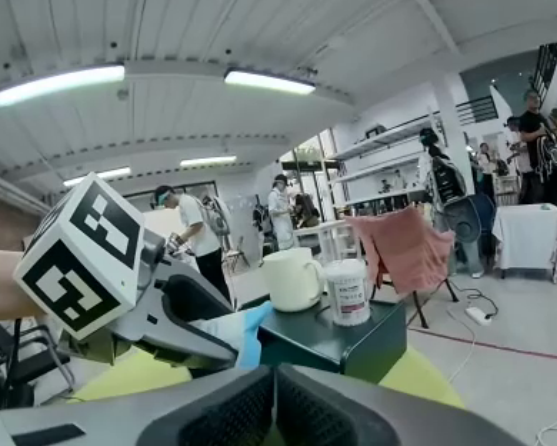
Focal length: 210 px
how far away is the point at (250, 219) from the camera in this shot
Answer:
5.42 metres.
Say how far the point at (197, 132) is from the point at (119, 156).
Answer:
1.44 metres.
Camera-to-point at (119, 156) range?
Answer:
3.24 metres.
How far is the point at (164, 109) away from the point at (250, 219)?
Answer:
3.19 metres.
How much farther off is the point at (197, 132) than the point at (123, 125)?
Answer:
1.02 metres.
